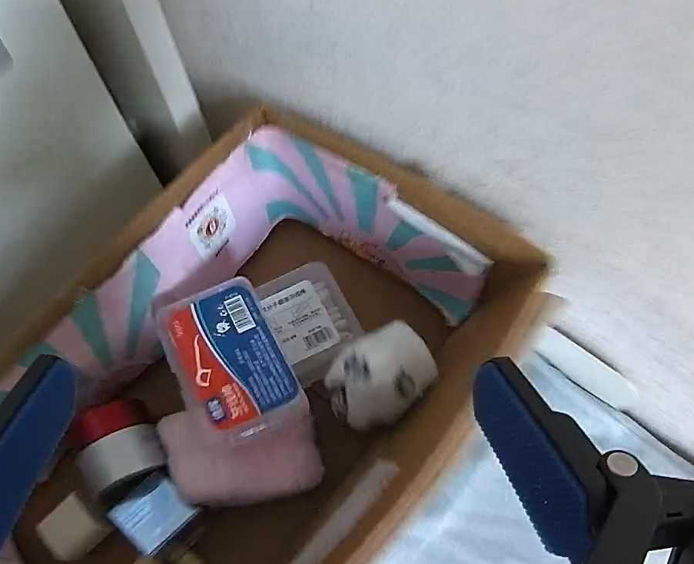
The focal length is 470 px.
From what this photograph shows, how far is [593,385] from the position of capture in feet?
0.940

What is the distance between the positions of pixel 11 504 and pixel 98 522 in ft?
0.695

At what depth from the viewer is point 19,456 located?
7.2 centimetres

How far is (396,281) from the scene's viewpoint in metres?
0.311

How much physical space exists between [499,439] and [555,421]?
0.019m

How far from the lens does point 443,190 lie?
235 mm

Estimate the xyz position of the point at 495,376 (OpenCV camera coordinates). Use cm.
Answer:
(3.5, 2.3, 10.6)

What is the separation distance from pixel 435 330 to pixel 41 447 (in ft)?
0.816

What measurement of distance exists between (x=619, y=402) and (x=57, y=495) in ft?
1.242

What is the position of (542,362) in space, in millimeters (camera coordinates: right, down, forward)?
(131, 56, 295)

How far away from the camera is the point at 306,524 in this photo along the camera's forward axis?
0.253m

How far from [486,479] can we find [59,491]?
27.1 centimetres

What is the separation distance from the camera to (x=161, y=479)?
0.767 ft

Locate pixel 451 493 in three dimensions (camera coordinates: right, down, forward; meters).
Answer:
(0.067, 0.129, 0.264)

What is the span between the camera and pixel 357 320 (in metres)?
0.298

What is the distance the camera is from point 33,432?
78 mm

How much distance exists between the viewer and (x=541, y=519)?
8.0 cm
